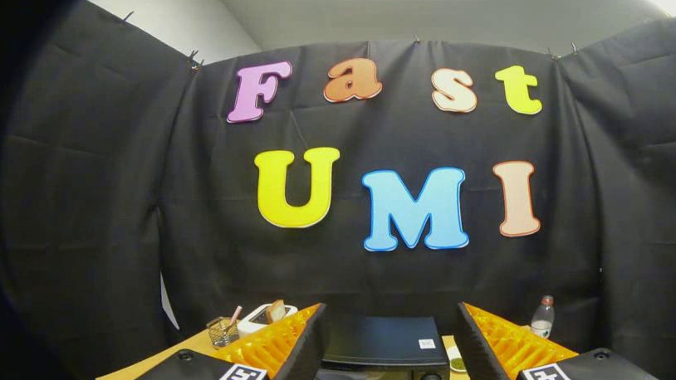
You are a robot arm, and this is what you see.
How far is pixel 245,63 from me, looking through this camera, in centimetres? Leave out the unit.
129.6
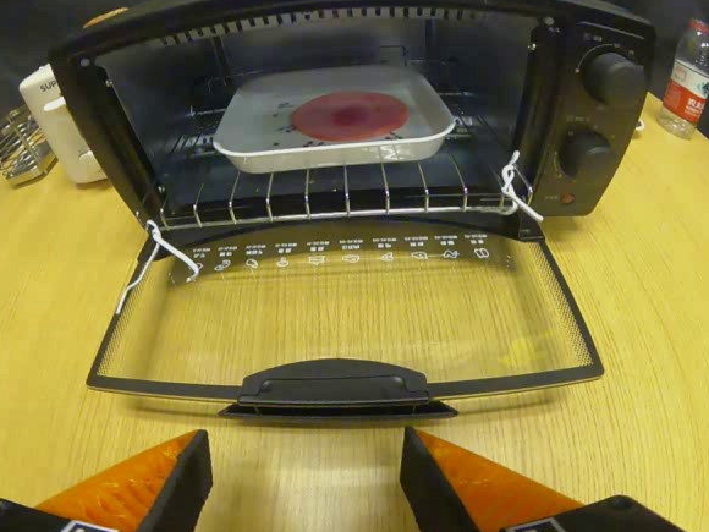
How far is pixel 202,10 from me, looking through this camera, in centimetres? Leave out the unit.
13.3
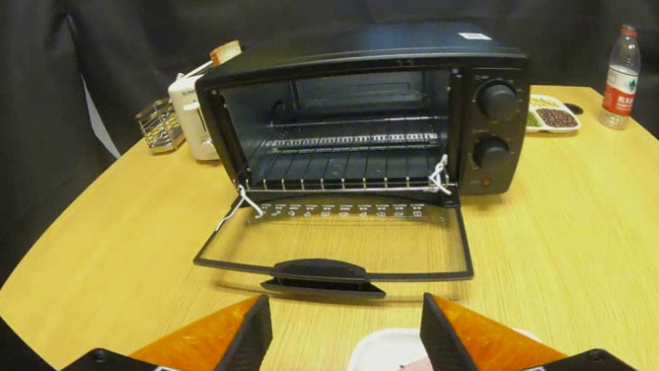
How far is pixel 250,46 from me, looking through this camera, in centimetres? Leave out the unit.
72.0
